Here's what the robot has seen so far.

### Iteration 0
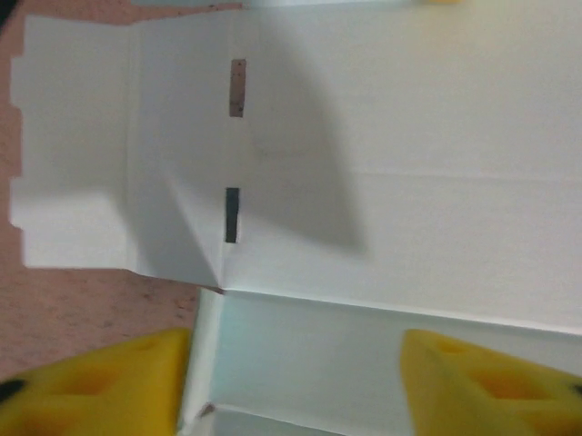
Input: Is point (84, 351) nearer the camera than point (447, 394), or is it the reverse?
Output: The nearer one is point (447, 394).

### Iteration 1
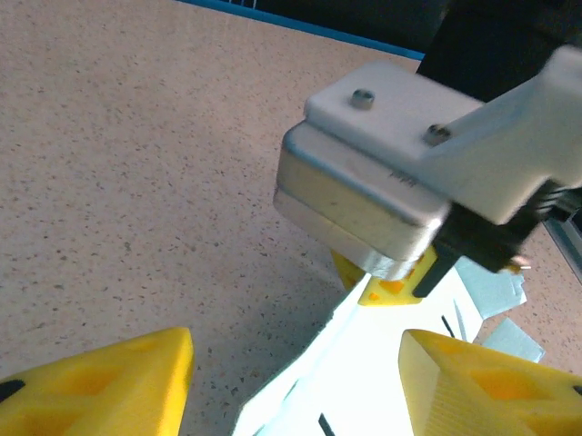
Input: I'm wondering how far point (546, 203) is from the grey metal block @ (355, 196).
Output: 0.038 metres
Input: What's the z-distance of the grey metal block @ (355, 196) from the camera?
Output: Looks like 0.078 metres.

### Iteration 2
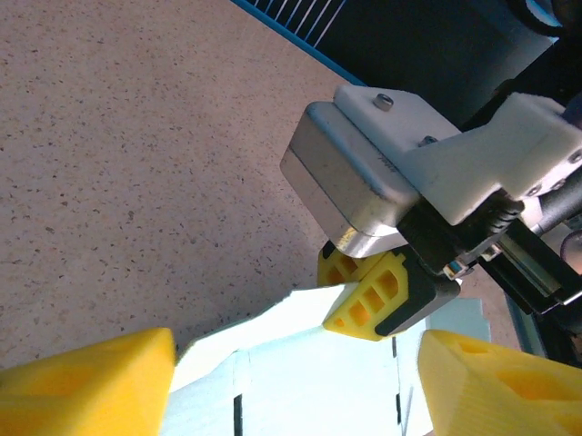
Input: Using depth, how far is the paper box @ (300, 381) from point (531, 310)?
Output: It comes to 0.107 metres.

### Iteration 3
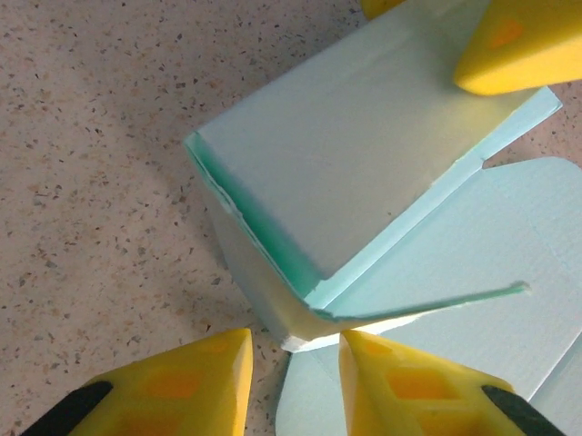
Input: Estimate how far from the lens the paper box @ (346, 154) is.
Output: The camera is 0.071 metres from the paper box @ (346, 154).
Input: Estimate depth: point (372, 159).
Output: Looks like 0.072 metres.
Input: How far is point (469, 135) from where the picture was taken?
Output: Around 0.078 metres.
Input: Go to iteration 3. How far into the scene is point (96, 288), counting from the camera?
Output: 0.148 metres from the camera.

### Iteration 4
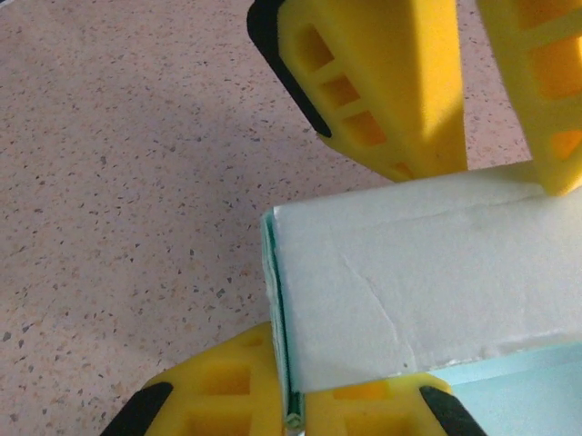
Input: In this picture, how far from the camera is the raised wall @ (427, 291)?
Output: Approximately 0.068 metres.
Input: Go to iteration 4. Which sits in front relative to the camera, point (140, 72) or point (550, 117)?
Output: Point (550, 117), by the look of it.
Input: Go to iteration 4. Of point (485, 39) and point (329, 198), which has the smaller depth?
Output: Point (329, 198) is closer.
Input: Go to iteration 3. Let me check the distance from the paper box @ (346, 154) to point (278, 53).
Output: They're about 0.144 metres apart.
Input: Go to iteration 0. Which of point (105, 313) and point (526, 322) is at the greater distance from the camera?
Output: Point (105, 313) is farther.
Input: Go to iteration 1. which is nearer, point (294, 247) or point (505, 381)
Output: Point (505, 381) sits closer.
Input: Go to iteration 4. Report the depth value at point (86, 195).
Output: It's roughly 0.209 metres from the lens.
